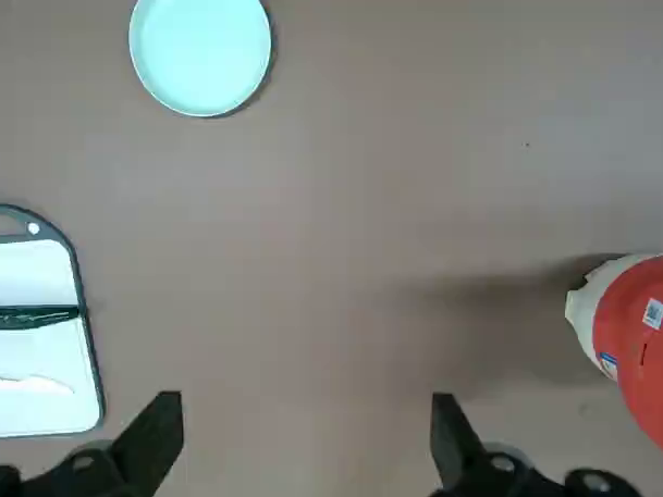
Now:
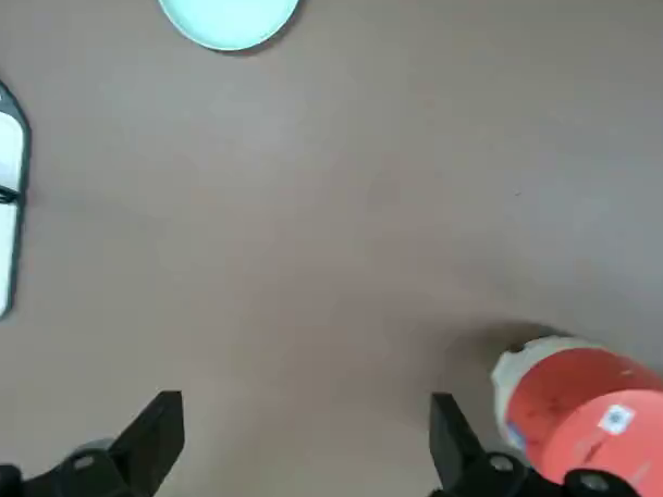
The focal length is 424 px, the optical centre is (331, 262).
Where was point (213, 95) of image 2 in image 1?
[221, 157]
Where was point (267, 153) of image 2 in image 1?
[286, 191]
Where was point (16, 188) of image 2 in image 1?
[77, 302]
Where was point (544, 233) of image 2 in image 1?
[564, 170]
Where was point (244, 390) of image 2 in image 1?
[340, 413]
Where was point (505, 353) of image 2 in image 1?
[570, 293]
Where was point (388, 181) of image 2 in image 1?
[403, 176]
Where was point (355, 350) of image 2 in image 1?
[429, 340]
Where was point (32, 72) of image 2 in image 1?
[57, 197]
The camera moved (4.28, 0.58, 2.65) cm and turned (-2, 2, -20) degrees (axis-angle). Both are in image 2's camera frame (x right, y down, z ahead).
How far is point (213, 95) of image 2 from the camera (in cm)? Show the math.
In image 1: (221, 157)
Lens distortion: small
Without the rotation = (221, 157) rotated by (2, -2, 20) degrees = (250, 106)
Shift in x = 250 - 213 = 37 px
Pixels from centre = 250 - 331 = -81 px
Depth = (focal length · move right - pixels from centre · move ahead) / shift = (424 · 4.28 - (-81) · 2.65) / 37 = (1814.72 - (-214.65)) / 37 = 2029.37 / 37 = 54.8 cm
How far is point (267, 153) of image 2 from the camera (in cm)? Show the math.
In image 1: (286, 191)
Lens distortion: small
Without the rotation = (286, 191) rotated by (2, -2, 20) degrees = (301, 162)
Shift in x = 301 - 267 = 34 px
Pixels from centre = 301 - 331 = -30 px
Depth = (focal length · move right - pixels from centre · move ahead) / shift = (424 · 4.28 - (-30) · 2.65) / 34 = (1814.72 - (-79.5)) / 34 = 1894.22 / 34 = 55.7 cm
